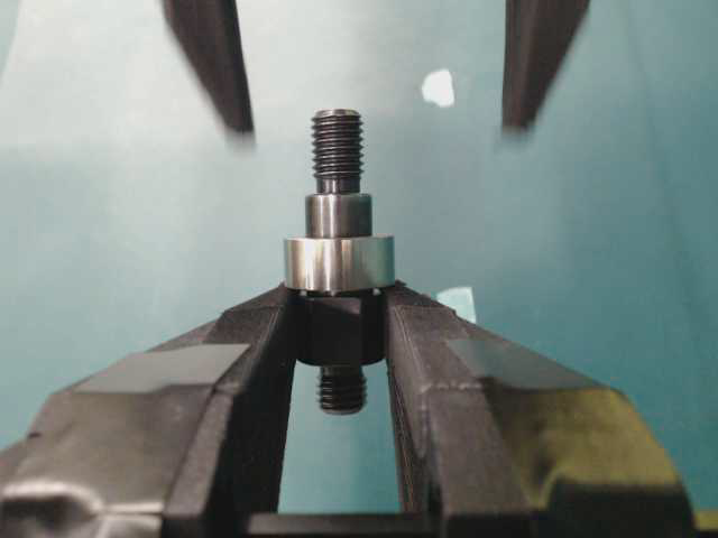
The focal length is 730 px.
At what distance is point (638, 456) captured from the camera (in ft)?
0.21

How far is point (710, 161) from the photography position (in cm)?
23.9

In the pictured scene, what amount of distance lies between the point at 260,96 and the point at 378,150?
0.05 metres

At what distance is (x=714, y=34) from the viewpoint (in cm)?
25.6

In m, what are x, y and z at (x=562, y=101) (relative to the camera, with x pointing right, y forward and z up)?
(0.073, 0.254, 0.062)

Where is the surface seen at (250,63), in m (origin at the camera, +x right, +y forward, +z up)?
(-0.040, 0.281, 0.083)

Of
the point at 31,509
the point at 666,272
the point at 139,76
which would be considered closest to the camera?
the point at 31,509

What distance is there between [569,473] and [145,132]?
245 millimetres

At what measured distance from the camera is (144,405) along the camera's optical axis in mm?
73

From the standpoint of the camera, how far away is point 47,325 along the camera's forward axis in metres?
0.25

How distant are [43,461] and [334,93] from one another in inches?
8.76

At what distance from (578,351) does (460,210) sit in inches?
2.36

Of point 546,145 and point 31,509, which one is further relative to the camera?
point 546,145

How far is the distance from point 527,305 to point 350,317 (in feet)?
0.32

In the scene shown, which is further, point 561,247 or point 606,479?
point 561,247

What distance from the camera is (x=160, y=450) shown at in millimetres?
66

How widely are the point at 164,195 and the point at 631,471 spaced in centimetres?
22.5

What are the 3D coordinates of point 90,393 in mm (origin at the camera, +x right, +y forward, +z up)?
(-27, 75, -12)

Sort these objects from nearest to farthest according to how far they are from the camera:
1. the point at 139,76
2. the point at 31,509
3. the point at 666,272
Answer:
the point at 31,509, the point at 666,272, the point at 139,76

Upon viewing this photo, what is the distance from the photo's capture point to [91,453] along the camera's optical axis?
0.216 feet

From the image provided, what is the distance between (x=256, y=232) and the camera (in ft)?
0.83

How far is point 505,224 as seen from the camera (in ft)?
0.79
